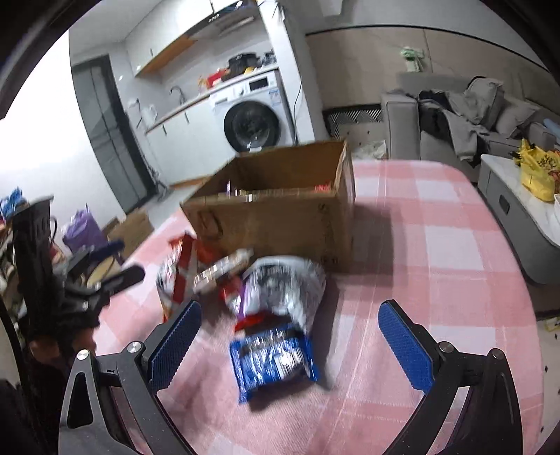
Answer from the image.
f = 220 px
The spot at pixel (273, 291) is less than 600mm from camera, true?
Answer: yes
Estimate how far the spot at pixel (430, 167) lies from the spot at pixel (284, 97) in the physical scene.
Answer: That's roughly 1810mm.
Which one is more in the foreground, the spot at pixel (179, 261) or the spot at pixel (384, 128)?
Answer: The spot at pixel (179, 261) is closer to the camera.
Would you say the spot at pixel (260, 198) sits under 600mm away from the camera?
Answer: yes
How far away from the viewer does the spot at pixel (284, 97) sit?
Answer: I'd estimate 1760mm.
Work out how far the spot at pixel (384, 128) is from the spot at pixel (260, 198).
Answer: Straight line: 2572mm.
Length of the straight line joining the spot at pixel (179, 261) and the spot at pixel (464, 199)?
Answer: That's roughly 551mm.
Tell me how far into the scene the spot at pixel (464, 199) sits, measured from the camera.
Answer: It's roughly 348mm from the lens.
